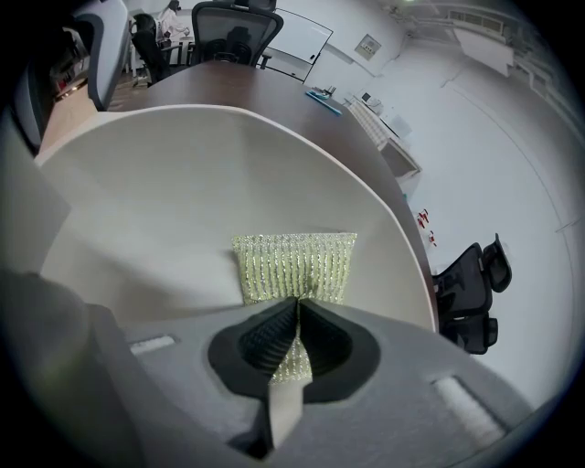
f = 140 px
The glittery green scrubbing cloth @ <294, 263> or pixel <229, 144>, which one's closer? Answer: pixel <229, 144>
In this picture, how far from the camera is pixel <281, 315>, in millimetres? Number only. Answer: 79
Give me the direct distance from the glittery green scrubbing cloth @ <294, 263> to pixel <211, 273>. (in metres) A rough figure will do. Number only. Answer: 0.07
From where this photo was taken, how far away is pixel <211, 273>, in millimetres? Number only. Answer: 102
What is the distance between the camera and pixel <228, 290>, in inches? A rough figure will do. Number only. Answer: 4
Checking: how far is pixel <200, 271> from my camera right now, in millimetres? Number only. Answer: 99
